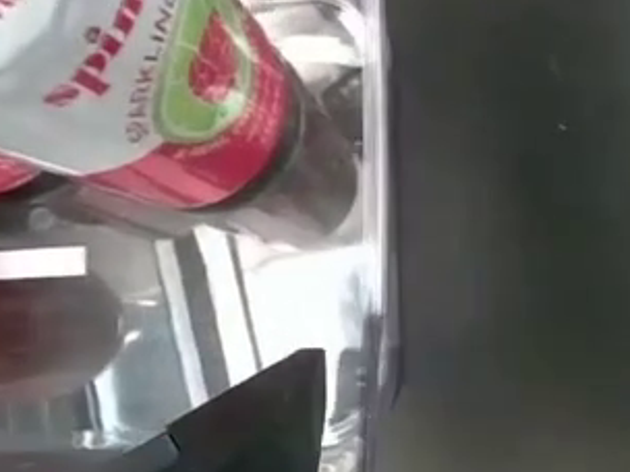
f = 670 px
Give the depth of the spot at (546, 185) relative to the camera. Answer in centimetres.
20.3 cm
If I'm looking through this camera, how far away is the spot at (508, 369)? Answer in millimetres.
199 mm
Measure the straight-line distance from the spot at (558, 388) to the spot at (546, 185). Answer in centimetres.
6.3 cm
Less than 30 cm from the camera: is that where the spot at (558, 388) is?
Yes
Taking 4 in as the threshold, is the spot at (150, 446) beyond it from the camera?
No
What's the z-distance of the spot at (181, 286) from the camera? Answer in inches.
8.8 in
